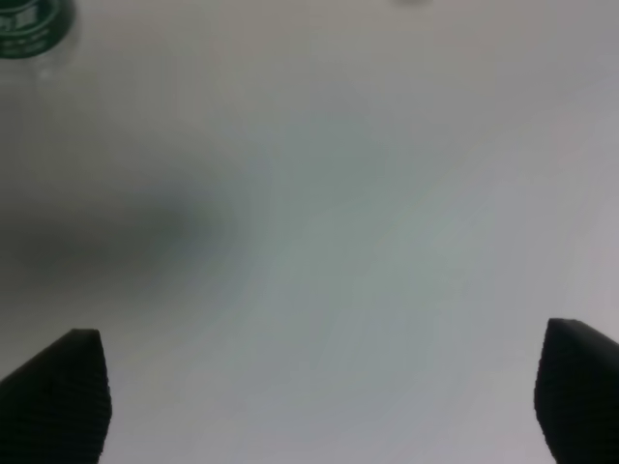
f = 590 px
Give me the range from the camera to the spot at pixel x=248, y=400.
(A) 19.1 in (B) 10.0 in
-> (B)
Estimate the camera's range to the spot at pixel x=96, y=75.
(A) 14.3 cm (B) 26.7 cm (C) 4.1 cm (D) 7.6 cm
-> (B)
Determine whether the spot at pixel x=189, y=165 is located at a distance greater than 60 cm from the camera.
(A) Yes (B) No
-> (B)
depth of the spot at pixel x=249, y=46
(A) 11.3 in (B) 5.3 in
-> (A)
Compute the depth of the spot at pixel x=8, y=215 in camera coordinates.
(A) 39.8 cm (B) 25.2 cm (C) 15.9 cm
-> (B)
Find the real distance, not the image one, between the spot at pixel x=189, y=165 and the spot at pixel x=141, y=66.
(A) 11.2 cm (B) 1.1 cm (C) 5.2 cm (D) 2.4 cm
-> (C)
